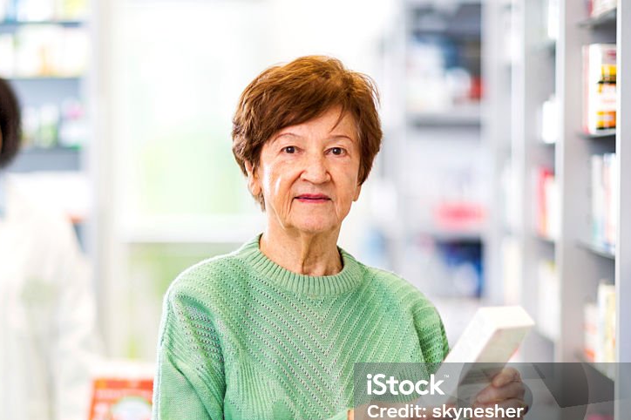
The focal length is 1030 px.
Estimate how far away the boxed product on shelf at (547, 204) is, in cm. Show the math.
Opposite edges: (547, 168), (547, 239)
Actual span ≈ 27.7 cm
Apparent span = 239 - 168 = 71 px
Distance from the camera = focal length × actual span / apparent span = 1030 × 27.7 / 71 = 401.8 cm
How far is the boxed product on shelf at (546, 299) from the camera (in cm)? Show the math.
Opposite edges: (547, 260), (547, 338)
Actual span ≈ 31.1 cm
Apparent span = 338 - 260 = 78 px
Distance from the camera = focal length × actual span / apparent span = 1030 × 31.1 / 78 = 410.7 cm
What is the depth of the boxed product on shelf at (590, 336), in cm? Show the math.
Opposite edges: (591, 303), (591, 361)
Actual span ≈ 19.2 cm
Apparent span = 361 - 303 = 58 px
Distance from the camera = focal length × actual span / apparent span = 1030 × 19.2 / 58 = 341.0 cm
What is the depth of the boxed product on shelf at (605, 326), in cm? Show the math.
Opposite edges: (606, 282), (606, 362)
Actual span ≈ 23.8 cm
Apparent span = 362 - 282 = 80 px
Distance from the camera = focal length × actual span / apparent span = 1030 × 23.8 / 80 = 306.4 cm
